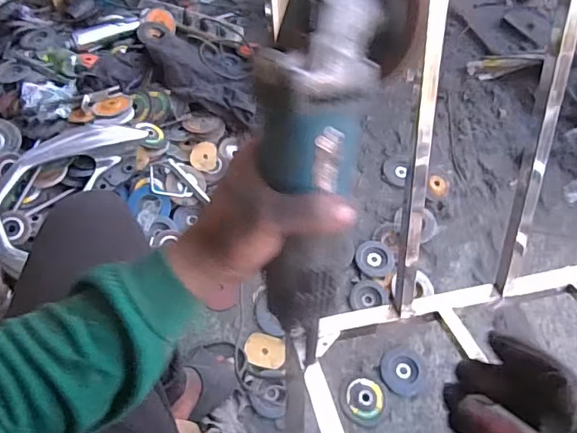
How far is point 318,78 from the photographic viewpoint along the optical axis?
0.275 m

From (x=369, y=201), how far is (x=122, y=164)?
2.019 ft

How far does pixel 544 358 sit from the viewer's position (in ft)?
1.397

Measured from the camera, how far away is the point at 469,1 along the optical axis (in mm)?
1604

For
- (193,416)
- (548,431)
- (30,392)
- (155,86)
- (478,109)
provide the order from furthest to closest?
(478,109), (155,86), (193,416), (548,431), (30,392)

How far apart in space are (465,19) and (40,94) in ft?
4.155

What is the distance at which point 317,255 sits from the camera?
33.8cm

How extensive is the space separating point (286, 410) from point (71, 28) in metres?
1.174

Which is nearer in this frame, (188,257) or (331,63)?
(331,63)

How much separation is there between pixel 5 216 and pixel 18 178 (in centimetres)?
8.7

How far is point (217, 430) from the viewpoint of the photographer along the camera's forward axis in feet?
2.979

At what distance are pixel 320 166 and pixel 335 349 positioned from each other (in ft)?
2.740

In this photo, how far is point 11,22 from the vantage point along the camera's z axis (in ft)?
4.299

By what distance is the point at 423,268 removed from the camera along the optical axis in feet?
3.918

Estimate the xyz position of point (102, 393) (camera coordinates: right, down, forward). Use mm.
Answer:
(-128, 120, 335)

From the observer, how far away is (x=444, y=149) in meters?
1.357

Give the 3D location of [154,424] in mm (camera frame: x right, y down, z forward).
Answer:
(-138, 211, 505)

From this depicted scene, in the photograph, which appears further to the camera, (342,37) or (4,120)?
(4,120)

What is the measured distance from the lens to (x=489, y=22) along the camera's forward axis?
1.538 meters

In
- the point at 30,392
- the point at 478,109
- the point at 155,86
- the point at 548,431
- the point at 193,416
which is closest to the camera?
the point at 30,392

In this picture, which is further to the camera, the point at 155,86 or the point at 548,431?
the point at 155,86

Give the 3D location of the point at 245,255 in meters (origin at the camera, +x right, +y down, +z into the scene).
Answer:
(-0.029, 0.026, 0.325)

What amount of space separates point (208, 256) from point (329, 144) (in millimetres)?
110
